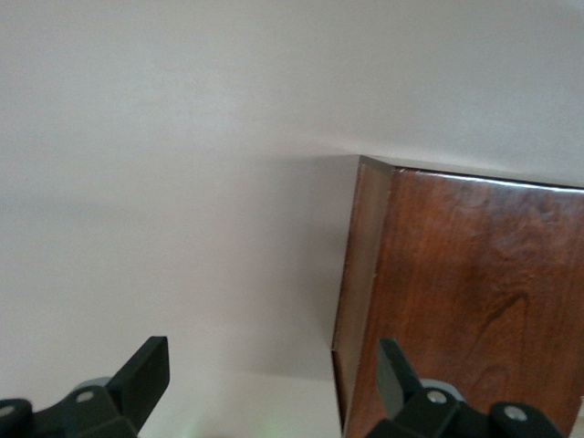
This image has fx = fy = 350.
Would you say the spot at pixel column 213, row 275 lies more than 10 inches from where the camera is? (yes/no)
Yes.
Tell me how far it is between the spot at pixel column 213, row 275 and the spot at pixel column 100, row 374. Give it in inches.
Close to 11.9 inches.
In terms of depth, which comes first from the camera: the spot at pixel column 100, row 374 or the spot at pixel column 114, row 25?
Closer: the spot at pixel column 114, row 25
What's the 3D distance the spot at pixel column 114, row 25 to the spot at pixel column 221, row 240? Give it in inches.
About 14.1 inches apart.
